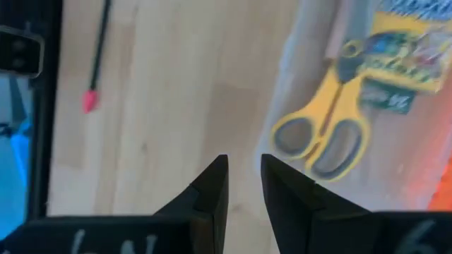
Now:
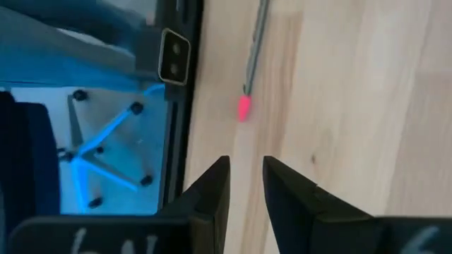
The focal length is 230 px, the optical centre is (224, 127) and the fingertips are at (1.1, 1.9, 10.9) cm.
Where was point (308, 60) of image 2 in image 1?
[140, 64]
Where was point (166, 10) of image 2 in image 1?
[7, 9]
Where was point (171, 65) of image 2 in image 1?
[14, 59]
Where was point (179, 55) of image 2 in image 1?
[23, 50]
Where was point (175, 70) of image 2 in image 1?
[19, 63]
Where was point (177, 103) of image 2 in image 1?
[40, 90]
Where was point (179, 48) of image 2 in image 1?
[23, 44]
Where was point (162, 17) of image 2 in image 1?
[3, 13]
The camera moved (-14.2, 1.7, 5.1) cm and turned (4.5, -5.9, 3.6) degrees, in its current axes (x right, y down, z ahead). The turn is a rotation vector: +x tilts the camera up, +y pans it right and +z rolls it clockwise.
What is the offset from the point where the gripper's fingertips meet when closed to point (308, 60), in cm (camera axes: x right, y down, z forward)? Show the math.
Same point in image 1: (140, 64)
Lens distortion: small
Without the rotation = (140, 64) rotated by (-4.5, 5.9, -3.6) degrees = (164, 89)
Parallax in x = 164 - 308 = -144 px
Pixels from centre = 164 - 224 = -60 px
Depth = (focal length * move right - pixels from centre * move ahead) / parallax = (230 * (-14.2) - (-60) * 5.1) / (-144) = (-3266 - (-306)) / (-144) = -2960 / (-144) = 20.6 cm
Right of the camera = (x - centre x) * depth / focal length = (308 - 224) * 20.6 / 230 = 7.5 cm
Down from the camera = (y - centre y) * depth / focal length = (60 - 127) * 20.6 / 230 = -6.0 cm
From the fingertips = (right, down, depth) - fingertips = (7.5, -6.0, 20.6) - (1.1, 1.9, 10.9) = (6.4, -7.9, 9.7) cm
Is that point where the fingertips would close? no
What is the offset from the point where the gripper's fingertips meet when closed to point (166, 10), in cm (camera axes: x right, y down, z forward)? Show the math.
Same point in image 1: (7, 9)
Lens distortion: small
Without the rotation = (7, 9) rotated by (-4.5, 5.9, -3.6) degrees = (48, 51)
Parallax in x = 48 - 166 = -118 px
Pixels from centre = 48 - 224 = -176 px
Depth = (focal length * move right - pixels from centre * move ahead) / parallax = (230 * (-14.2) - (-176) * 5.1) / (-118) = (-3266 - (-897.6)) / (-118) = -2368.4 / (-118) = 20.1 cm
Right of the camera = (x - centre x) * depth / focal length = (166 - 224) * 20.1 / 230 = -5.1 cm
Down from the camera = (y - centre y) * depth / focal length = (10 - 127) * 20.1 / 230 = -10.2 cm
From the fingertips = (right, down, depth) - fingertips = (-5.1, -10.2, 20.1) - (1.1, 1.9, 10.9) = (-6.2, -12.1, 9.2) cm
Is that point where the fingertips would close? no
